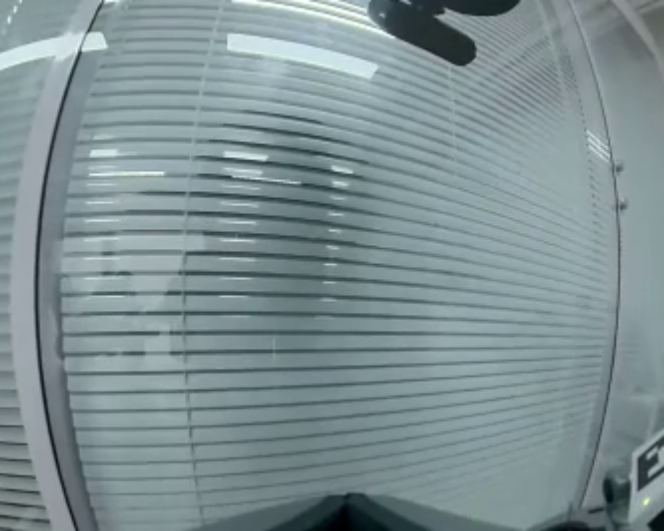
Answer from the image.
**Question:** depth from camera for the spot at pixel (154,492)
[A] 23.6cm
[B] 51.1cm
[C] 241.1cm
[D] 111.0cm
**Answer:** A

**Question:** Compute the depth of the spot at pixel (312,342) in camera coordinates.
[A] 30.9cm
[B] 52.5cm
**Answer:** A

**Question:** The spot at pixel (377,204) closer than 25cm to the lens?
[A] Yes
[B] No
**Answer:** B

